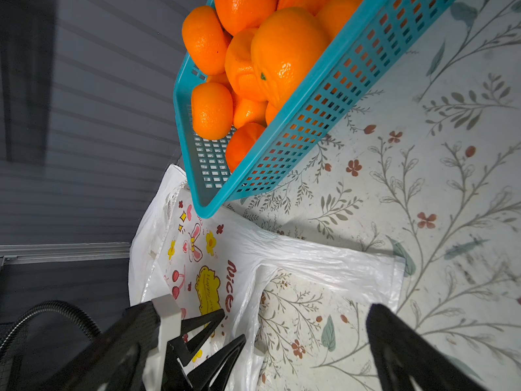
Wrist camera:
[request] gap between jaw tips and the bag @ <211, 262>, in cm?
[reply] 27.3 cm
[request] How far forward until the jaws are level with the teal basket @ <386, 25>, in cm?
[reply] 13.5 cm
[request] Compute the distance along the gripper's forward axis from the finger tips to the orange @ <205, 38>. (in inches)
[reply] 10.5 in
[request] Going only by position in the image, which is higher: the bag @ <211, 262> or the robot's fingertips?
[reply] The bag @ <211, 262>
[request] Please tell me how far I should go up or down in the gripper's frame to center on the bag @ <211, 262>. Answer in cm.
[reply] Down by 16.3 cm
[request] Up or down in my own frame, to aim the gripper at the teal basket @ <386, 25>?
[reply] Up
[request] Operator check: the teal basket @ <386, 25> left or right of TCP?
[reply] Right
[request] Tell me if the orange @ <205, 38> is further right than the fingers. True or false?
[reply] False
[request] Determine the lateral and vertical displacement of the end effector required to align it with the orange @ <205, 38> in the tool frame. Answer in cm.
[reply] Left by 7.5 cm, up by 12.5 cm
